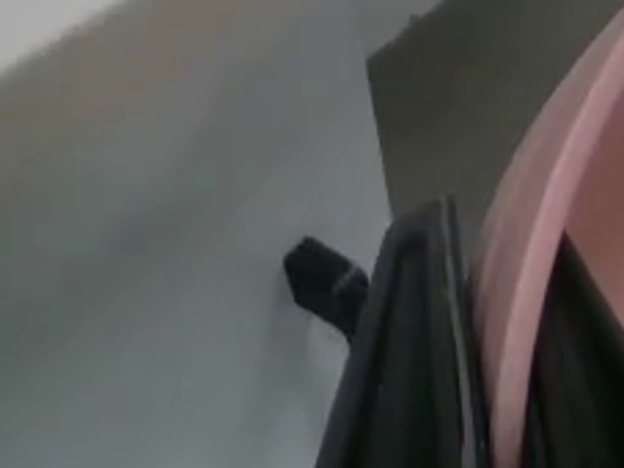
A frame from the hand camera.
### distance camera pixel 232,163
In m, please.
0.217 m

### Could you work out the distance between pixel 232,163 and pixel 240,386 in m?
0.072 m

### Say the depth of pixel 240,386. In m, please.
0.257 m

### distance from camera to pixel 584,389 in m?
0.081 m

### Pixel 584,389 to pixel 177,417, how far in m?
0.175 m

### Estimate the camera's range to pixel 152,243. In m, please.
0.205 m

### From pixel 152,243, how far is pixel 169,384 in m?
0.046 m

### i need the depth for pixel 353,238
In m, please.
0.271 m

